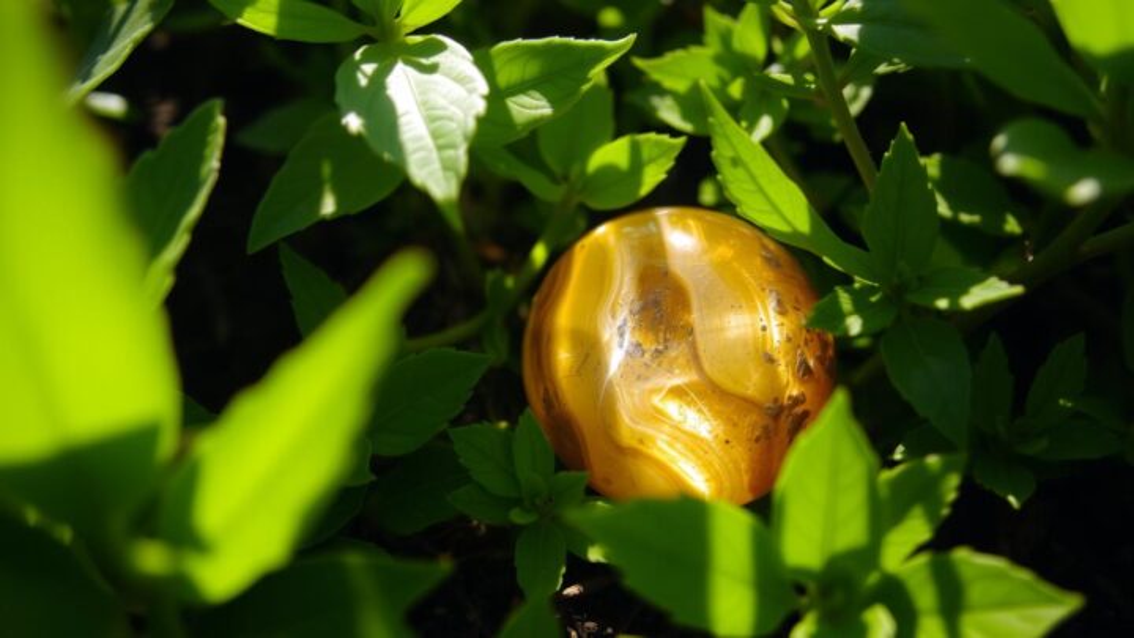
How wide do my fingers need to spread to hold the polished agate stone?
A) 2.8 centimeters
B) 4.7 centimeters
B)

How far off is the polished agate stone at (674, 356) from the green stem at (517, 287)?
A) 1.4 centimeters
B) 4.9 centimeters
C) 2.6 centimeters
B)

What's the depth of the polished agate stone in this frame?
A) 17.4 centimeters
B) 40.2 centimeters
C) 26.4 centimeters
C)

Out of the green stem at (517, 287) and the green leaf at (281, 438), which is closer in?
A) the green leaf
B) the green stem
A)

